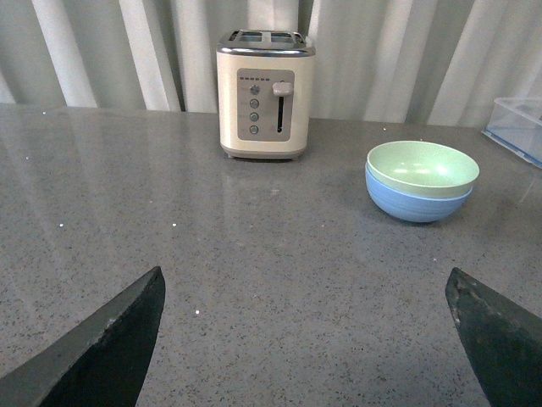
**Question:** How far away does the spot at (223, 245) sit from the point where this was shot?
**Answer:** 15.7 in.

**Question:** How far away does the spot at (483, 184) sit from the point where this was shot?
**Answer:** 21.7 in.

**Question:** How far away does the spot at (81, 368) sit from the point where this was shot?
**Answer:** 2.5 in.

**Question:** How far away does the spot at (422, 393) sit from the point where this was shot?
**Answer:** 10.0 in.

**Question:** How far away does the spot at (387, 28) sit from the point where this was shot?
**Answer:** 26.6 in.

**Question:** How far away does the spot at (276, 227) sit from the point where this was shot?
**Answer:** 17.1 in.

